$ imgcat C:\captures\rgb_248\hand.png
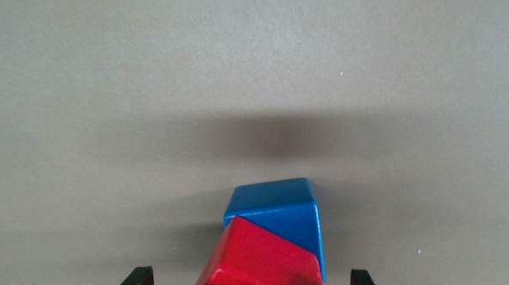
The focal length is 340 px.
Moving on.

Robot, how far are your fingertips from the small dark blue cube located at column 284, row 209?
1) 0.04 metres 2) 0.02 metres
1)

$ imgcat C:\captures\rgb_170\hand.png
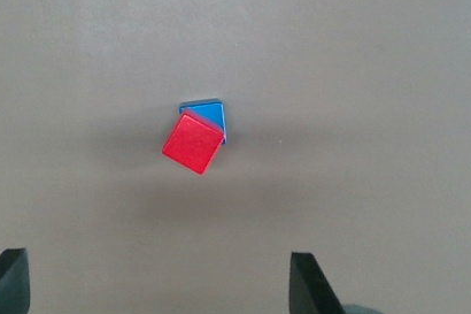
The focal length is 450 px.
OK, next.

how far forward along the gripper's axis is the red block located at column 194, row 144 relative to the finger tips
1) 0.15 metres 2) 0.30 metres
2)

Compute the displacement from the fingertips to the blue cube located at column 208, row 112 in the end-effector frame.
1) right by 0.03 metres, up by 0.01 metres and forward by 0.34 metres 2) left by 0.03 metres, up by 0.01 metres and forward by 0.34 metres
1)

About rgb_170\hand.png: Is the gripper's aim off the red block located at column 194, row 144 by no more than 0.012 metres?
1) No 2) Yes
1)

